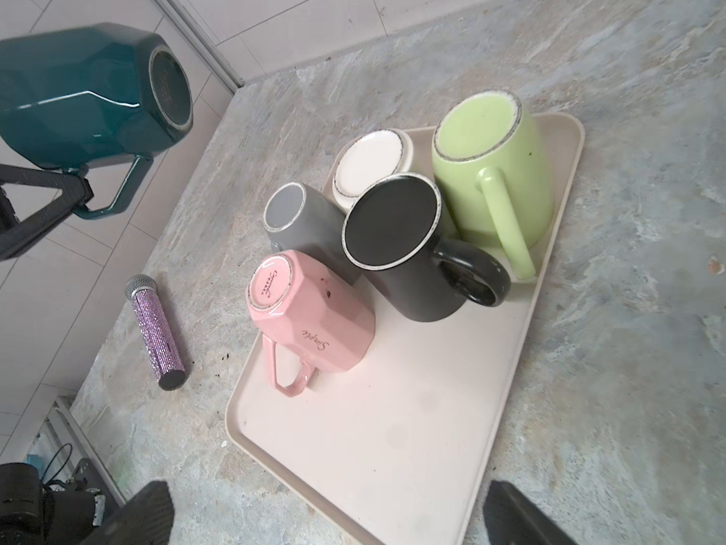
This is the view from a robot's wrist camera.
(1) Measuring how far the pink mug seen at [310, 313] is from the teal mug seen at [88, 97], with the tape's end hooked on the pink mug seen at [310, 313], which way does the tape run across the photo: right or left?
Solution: left
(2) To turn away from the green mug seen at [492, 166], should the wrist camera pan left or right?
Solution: left
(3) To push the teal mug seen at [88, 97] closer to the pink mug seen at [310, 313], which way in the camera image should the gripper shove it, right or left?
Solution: right
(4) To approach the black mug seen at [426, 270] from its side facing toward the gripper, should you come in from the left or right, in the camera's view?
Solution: left
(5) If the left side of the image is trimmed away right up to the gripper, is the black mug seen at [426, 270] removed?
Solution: no
